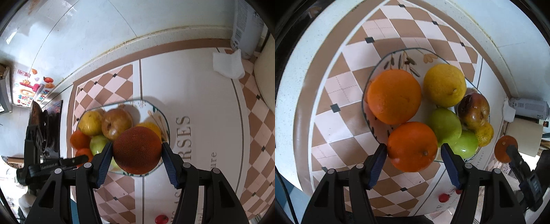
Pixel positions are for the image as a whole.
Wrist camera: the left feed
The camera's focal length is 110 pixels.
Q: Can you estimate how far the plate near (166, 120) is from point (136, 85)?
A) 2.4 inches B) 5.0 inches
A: B) 5.0 inches
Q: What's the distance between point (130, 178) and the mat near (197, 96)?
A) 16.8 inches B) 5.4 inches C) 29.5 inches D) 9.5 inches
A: D) 9.5 inches
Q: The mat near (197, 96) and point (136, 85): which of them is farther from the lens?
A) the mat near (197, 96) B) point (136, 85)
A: B) point (136, 85)
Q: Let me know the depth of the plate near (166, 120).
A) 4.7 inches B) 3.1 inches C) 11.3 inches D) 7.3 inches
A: D) 7.3 inches
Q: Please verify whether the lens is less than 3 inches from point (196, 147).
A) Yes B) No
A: B) No
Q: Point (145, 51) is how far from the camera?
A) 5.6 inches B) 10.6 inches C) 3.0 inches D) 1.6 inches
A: B) 10.6 inches
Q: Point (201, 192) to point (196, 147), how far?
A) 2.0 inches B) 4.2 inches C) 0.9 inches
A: B) 4.2 inches
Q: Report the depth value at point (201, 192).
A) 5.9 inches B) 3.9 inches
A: A) 5.9 inches
